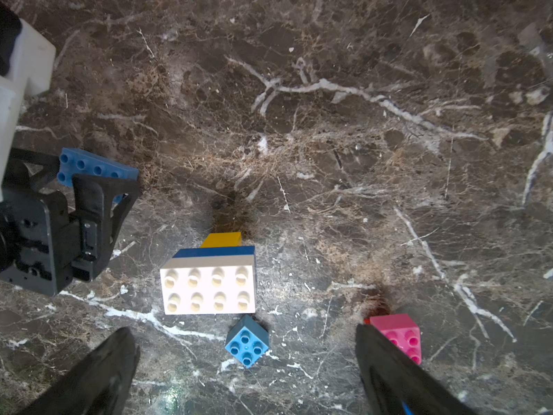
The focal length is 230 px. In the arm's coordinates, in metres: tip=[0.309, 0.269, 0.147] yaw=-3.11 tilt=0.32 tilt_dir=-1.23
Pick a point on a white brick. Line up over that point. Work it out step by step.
White brick: pixel (196, 293)
Going straight down, the gripper lands at: (256, 273)
Gap right in the image ≈ -0.040 m
Gap up in the image ≈ -0.014 m
Image right, in the arm's axes = (cos(yaw), sin(yaw)) = (cos(-3.11), sin(-3.11)) = (-1.000, -0.032)
Image up, in the arm's axes = (-sin(yaw), cos(yaw)) = (0.032, -1.000)
Move = gap right × image right + gap up × image up = -0.040 × (-1.000, -0.032) + (-0.014) × (0.032, -1.000) = (0.040, 0.015) m
Goal = tip + move = (0.309, 0.269) + (0.040, 0.015) = (0.349, 0.284) m
Length of the move = √(0.040² + 0.015²) = 0.043 m
Lined up before moving (within 0.02 m)? 0.043 ≥ 0.02, so no
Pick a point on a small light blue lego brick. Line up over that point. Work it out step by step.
Small light blue lego brick: pixel (247, 339)
Going straight down, the gripper lands at: (256, 273)
Gap right in the image ≈ -0.012 m
Gap up in the image ≈ -0.090 m
Image right, in the arm's axes = (cos(yaw), sin(yaw)) = (cos(-3.11), sin(-3.11)) = (-1.000, -0.032)
Image up, in the arm's axes = (-sin(yaw), cos(yaw)) = (0.032, -1.000)
Move = gap right × image right + gap up × image up = -0.012 × (-1.000, -0.032) + (-0.090) × (0.032, -1.000) = (0.009, 0.090) m
Goal = tip + move = (0.309, 0.269) + (0.009, 0.090) = (0.318, 0.359) m
Length of the move = √(0.009² + 0.090²) = 0.090 m
Lined up before moving (within 0.02 m)? 0.090 ≥ 0.02, so no
